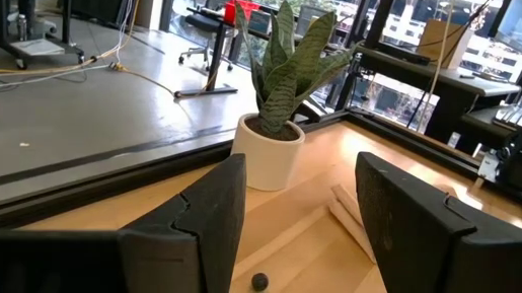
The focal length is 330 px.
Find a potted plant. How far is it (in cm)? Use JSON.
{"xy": [293, 71], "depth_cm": 40.7}
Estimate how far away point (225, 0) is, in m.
3.54
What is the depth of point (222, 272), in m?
0.08
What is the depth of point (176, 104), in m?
2.80
